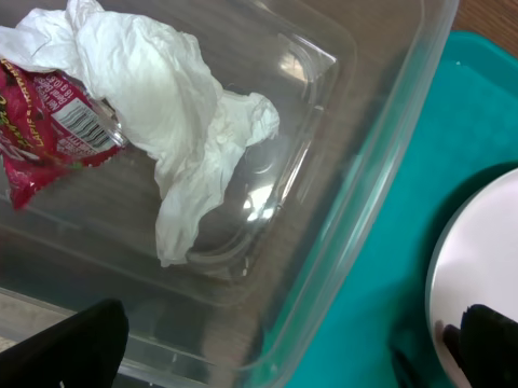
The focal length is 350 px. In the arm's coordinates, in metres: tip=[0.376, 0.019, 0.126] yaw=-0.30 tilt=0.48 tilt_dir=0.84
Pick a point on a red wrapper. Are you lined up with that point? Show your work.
Red wrapper: at (37, 129)
Spot straight below the gripper: (250, 242)
Error right in the image ≈ -0.104 m
Error up in the image ≈ 0.062 m
Image right, in the arm's axes = (cos(yaw), sin(yaw)) = (cos(-0.30), sin(-0.30)) = (0.955, -0.296)
Image up, in the arm's axes = (-sin(yaw), cos(yaw)) = (0.296, 0.955)
Move = error right × image right + error up × image up = -0.104 × (0.955, -0.296) + 0.062 × (0.296, 0.955) = (-0.081, 0.090) m
Target = tip + move = (0.376, 0.019) + (-0.081, 0.090) = (0.295, 0.109) m
Length of the move = √((-0.081)² + 0.090²) = 0.121 m
Lined up (within 0.02 m)? 0.121 ≥ 0.02, so no
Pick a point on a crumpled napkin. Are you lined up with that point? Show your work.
Crumpled napkin: at (155, 86)
Spot straight below the gripper: (250, 242)
Error right in the image ≈ -0.047 m
Error up in the image ≈ 0.081 m
Image right, in the arm's axes = (cos(yaw), sin(yaw)) = (cos(-0.30), sin(-0.30)) = (0.955, -0.296)
Image up, in the arm's axes = (-sin(yaw), cos(yaw)) = (0.296, 0.955)
Move = error right × image right + error up × image up = -0.047 × (0.955, -0.296) + 0.081 × (0.296, 0.955) = (-0.021, 0.091) m
Target = tip + move = (0.376, 0.019) + (-0.021, 0.091) = (0.355, 0.110) m
Length of the move = √((-0.021)² + 0.091²) = 0.093 m
Lined up (within 0.02 m)? 0.093 ≥ 0.02, so no
